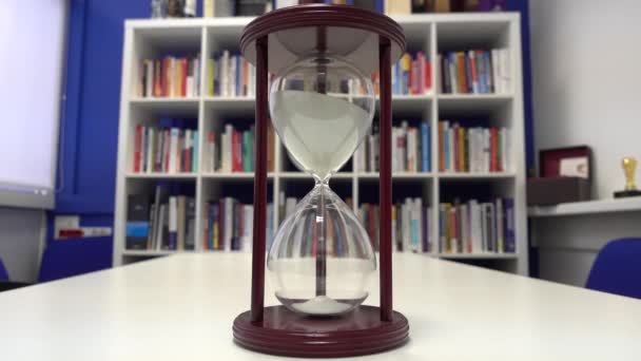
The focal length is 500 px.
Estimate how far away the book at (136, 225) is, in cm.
268.8
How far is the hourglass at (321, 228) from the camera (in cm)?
49.1
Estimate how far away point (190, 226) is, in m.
2.699
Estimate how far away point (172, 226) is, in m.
2.701
